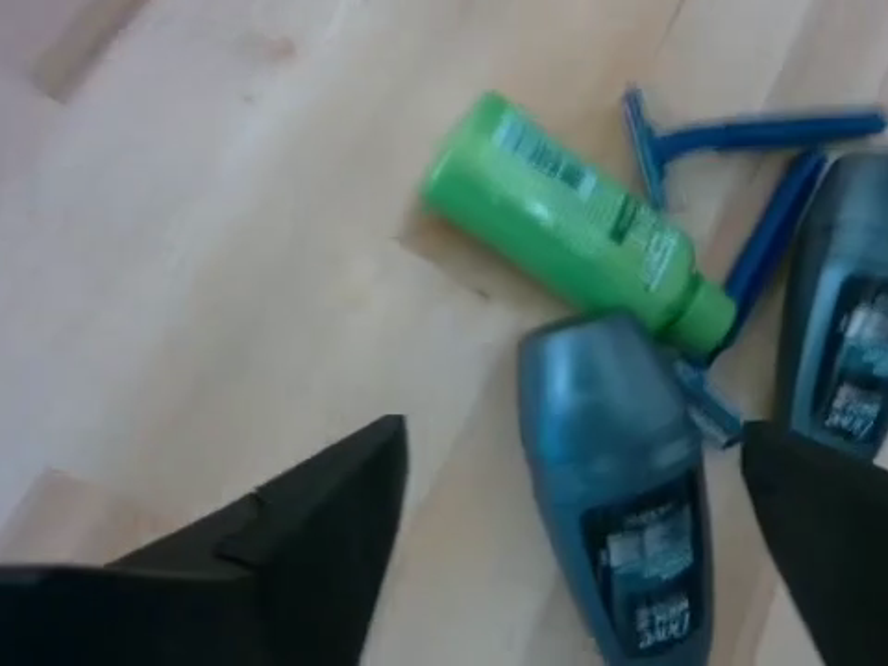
Retreating from the grey oval deodorant tube @ (616, 485): gripper down or up in the image?
Answer:
up
From the grey oval deodorant tube @ (616, 485), is the green mini bottle @ (565, 200) down or up in the frame?
Answer:
up
Keeping the gripper fixed, does the grey oval deodorant tube @ (616, 485) need to slide rightward to come in line with it? True or false?
Answer:
false
